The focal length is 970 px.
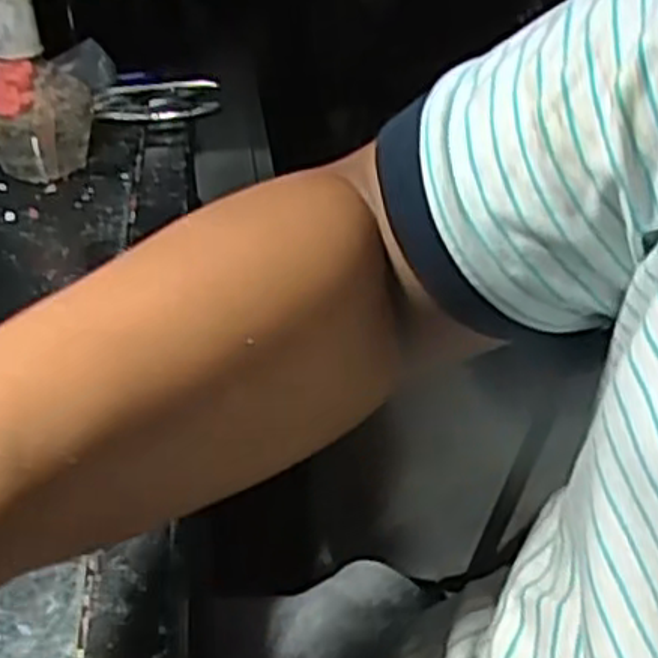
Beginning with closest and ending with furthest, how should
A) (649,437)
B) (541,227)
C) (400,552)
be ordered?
(649,437)
(541,227)
(400,552)

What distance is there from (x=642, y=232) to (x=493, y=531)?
104.2 cm

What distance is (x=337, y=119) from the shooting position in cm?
172.1

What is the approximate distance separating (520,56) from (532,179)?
1.92 inches

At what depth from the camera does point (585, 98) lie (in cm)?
30.1

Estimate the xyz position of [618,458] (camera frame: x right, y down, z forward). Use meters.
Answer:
(0.082, 0.037, 0.279)

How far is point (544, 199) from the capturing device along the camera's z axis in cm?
30.8

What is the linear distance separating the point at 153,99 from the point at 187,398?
1.661 ft

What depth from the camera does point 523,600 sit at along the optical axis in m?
0.348

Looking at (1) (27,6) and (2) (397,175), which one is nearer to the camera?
(2) (397,175)

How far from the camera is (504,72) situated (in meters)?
0.331

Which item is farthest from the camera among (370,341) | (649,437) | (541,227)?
(370,341)

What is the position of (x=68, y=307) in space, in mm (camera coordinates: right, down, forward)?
(-73, -6, 270)

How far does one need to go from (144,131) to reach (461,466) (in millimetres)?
830

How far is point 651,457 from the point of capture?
0.263 metres

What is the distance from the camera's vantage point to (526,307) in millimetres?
335

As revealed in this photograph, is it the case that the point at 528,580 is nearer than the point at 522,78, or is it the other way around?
the point at 522,78

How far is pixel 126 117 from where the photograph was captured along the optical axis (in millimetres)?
703

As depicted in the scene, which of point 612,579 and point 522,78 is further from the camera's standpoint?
point 522,78

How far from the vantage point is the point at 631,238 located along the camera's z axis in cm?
30.5

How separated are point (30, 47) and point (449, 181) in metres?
0.367

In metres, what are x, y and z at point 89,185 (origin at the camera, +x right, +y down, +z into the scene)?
(-0.154, -0.092, 0.623)

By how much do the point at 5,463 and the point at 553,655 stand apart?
19.1cm
